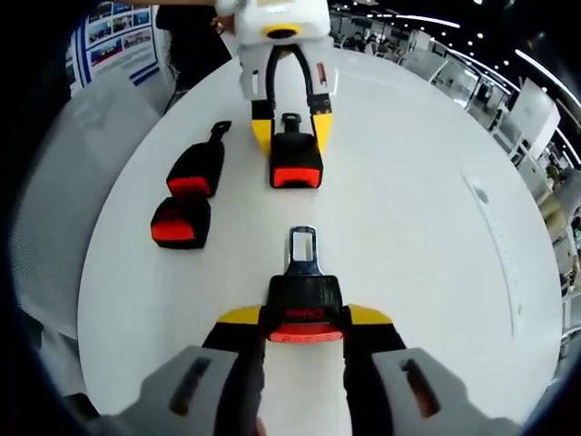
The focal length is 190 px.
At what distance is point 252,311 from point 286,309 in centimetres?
2.3

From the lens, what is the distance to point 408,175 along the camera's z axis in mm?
221

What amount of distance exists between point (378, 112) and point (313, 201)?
285 millimetres

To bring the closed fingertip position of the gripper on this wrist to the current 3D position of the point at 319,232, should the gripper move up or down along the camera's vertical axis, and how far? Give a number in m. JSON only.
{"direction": "up", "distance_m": 0.052}

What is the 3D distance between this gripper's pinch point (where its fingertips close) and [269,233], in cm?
7.2

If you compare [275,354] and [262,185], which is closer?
[275,354]

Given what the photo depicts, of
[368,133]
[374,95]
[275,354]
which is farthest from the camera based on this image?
[374,95]

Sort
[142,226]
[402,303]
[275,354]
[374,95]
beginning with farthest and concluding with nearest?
[374,95] → [142,226] → [402,303] → [275,354]

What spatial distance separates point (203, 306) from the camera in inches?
5.12

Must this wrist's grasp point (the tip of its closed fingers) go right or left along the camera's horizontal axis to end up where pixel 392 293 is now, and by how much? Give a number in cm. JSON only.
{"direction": "right", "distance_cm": 7.8}

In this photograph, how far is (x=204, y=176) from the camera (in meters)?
0.162

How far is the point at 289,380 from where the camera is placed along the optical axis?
0.346 ft

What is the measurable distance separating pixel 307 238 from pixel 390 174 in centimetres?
14.6

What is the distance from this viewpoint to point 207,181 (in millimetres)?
165

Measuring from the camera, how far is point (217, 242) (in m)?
0.160

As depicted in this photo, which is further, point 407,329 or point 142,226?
point 142,226

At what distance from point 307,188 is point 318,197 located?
0.051ft

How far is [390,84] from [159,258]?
2.560 ft

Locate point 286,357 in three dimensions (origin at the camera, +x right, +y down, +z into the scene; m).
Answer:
(-0.008, 0.099, 0.115)

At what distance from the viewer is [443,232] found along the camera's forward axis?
17.8cm

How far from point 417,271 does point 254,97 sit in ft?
0.772

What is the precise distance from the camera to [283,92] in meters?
0.340

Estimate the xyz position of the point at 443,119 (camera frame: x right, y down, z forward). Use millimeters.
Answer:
(439, -308, 389)

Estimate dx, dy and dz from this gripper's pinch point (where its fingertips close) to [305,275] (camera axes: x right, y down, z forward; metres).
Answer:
(0.002, -0.025, 0.004)

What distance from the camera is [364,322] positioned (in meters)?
0.084

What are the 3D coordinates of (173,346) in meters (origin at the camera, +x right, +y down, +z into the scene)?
(-0.101, 0.102, 0.108)
